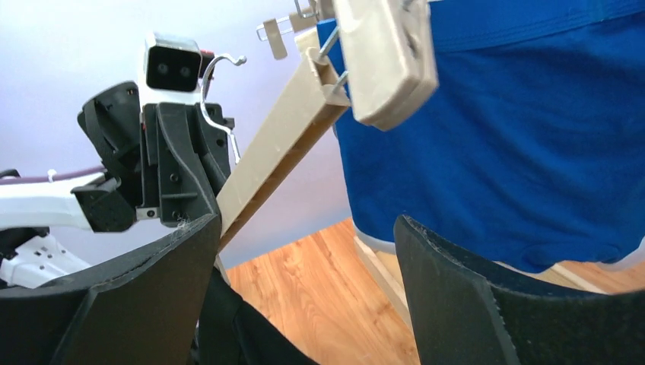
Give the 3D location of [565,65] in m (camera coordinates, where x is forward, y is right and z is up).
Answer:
(0.186, 0.141, 0.067)

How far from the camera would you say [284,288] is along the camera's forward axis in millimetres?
686

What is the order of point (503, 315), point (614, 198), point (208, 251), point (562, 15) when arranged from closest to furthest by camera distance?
point (503, 315) → point (208, 251) → point (562, 15) → point (614, 198)

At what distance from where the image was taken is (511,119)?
0.211m

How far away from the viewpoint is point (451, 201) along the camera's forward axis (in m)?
0.251

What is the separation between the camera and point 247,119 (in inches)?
29.25

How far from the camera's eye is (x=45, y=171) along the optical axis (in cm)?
66.7

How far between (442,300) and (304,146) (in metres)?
0.078

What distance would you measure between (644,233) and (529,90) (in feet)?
0.502

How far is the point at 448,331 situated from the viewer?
0.290 feet

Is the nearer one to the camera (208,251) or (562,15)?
(208,251)

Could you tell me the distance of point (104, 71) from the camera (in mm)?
642

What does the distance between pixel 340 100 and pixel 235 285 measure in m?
0.709

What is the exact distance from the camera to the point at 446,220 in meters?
0.257

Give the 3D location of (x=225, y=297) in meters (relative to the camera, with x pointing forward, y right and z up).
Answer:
(0.241, -0.070, -0.087)

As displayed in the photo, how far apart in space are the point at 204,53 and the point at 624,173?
1.081ft

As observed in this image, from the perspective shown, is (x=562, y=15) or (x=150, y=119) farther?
(x=150, y=119)
